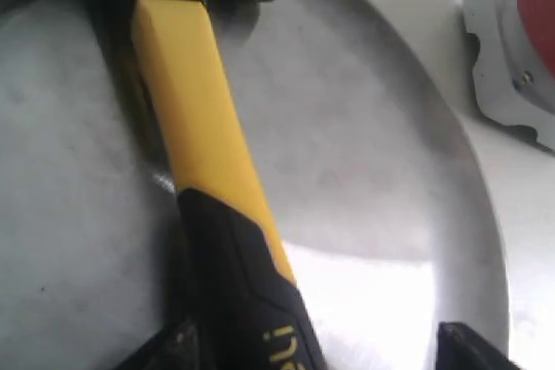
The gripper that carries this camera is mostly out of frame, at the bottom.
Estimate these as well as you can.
Estimate the straight-line distance from the gripper tips to the handle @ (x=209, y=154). Answer in a sentence.
The separation between the fingertips and the handle measures 0.066 meters.

How far is the plate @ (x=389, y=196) from the fingertips, broken down into sideways, up-down and forward-back? Answer in a sentence.
For the tool tip to get to the plate, move it 0.029 meters right, 0.009 meters up and 0.099 meters forward.

